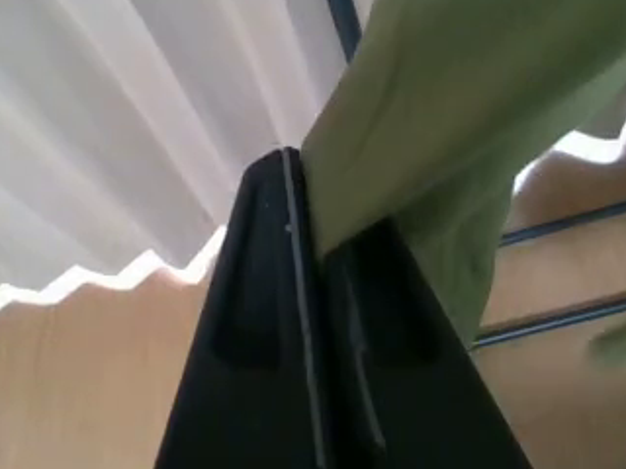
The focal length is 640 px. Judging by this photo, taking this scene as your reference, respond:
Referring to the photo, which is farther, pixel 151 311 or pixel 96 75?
pixel 151 311

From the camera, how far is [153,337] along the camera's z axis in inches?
50.52

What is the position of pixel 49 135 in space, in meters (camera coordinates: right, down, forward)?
(-0.414, -0.155, 0.965)

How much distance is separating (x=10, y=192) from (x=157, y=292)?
1.262 feet

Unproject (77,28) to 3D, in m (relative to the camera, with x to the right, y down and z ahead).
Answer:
(-0.329, -0.288, 0.852)

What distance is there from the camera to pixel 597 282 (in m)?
1.087

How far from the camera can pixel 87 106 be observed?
3.129 ft

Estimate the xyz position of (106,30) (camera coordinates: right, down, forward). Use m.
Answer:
(-0.284, -0.281, 0.844)

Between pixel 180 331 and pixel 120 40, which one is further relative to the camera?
pixel 180 331

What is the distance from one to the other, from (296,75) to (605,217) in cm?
58.9

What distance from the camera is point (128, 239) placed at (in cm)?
126.5

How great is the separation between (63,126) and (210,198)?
0.346 m

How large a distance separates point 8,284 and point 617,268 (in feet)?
3.832

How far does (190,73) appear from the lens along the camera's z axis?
0.906 meters

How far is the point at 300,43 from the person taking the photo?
2.868 ft

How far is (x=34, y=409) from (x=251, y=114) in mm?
767

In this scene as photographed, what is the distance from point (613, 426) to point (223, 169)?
0.716 metres

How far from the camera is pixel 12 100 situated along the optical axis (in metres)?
0.887

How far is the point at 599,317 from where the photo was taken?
105.4 cm

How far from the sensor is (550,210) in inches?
46.09
